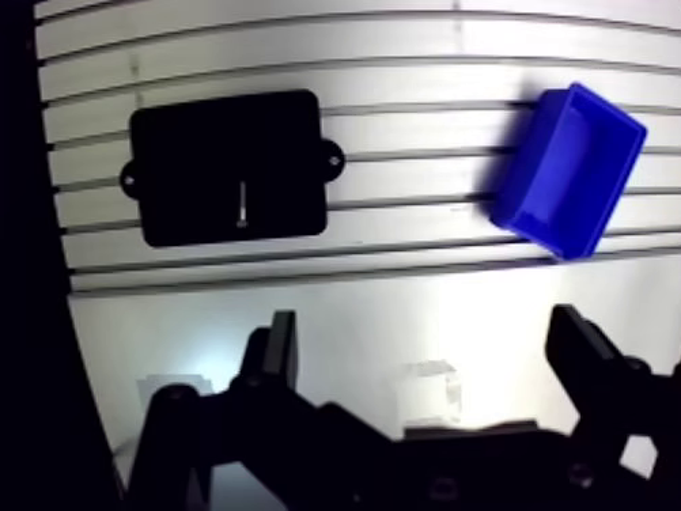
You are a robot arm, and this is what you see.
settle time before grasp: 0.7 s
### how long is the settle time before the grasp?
The settle time before the grasp is 0.7 s.

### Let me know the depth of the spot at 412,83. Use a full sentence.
From where the picture was taken, the spot at 412,83 is about 51.8 centimeters away.

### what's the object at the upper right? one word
Bin

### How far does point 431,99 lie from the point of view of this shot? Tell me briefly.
Point 431,99 has a depth from the camera of 52.3 centimeters.

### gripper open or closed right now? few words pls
Open, fingers apart

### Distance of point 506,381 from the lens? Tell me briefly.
Point 506,381 is at a depth of 60.4 centimeters.

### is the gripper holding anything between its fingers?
No, there's nothing between the fingers.

